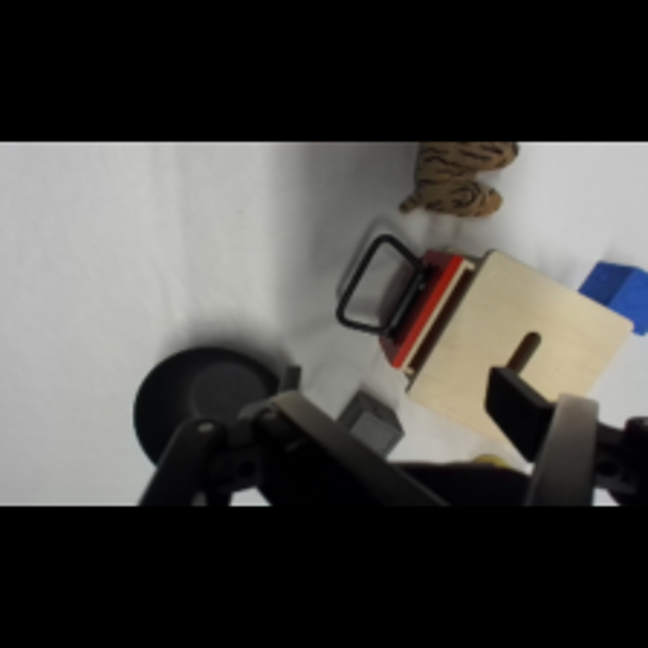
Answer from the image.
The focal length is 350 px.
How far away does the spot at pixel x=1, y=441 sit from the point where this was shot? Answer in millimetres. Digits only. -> 451
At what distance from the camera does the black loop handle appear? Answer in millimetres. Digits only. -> 414
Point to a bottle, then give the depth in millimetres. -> not in this picture
